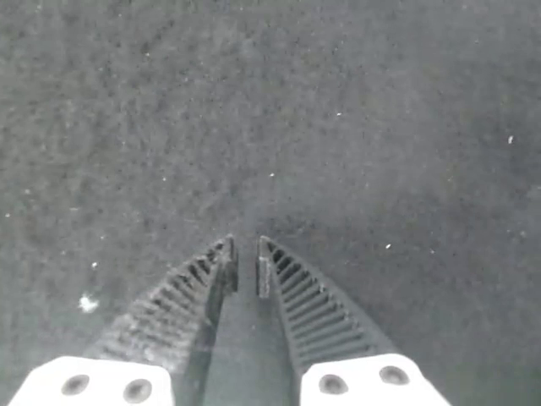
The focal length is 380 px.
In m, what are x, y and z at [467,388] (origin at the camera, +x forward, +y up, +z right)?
(0.129, -0.064, 0.068)

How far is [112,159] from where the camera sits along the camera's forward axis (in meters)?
0.14

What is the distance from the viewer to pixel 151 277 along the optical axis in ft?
0.44

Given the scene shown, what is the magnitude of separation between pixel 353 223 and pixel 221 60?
0.246ft

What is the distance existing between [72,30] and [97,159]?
4.9 centimetres

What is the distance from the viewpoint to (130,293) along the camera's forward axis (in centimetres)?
13.5

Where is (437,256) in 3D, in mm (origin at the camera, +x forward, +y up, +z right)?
(132, -20, 59)

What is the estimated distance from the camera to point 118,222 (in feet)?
0.45

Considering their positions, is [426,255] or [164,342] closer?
[164,342]

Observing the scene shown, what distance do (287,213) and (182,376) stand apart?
70 mm

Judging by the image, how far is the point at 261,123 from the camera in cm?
13.7

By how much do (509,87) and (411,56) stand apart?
36mm

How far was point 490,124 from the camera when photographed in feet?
0.44

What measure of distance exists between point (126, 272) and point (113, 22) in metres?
0.09

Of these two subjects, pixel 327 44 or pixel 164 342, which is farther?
pixel 327 44

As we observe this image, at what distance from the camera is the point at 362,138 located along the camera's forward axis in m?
0.14

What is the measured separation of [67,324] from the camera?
5.33 inches

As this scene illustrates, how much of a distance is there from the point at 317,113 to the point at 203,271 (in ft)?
0.23

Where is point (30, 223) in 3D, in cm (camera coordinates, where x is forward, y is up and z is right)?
(13.8, -1.0, -8.4)

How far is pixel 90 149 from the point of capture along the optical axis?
13.9 centimetres

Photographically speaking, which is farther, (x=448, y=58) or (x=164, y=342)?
(x=448, y=58)
